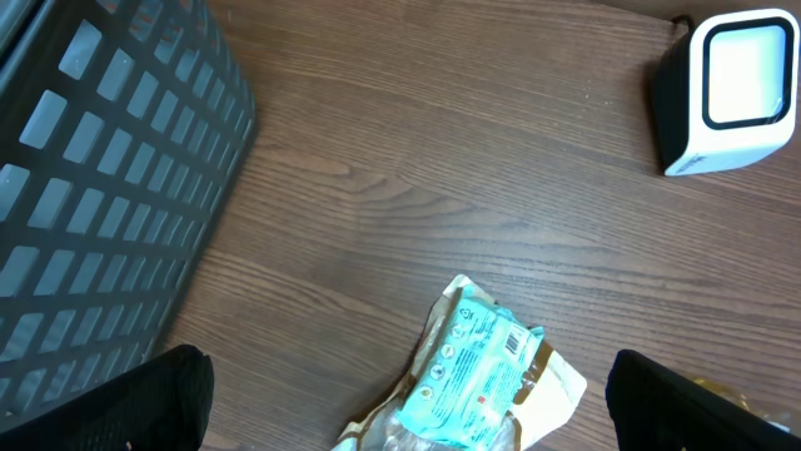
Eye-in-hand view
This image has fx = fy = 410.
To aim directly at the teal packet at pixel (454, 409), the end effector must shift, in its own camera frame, down.
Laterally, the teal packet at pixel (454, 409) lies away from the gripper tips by 1.7 inches to the right.
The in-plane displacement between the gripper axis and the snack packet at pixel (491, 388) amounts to 2.9 inches to the right and 7.6 inches down.
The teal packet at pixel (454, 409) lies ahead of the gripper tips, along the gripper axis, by 6.4 inches.
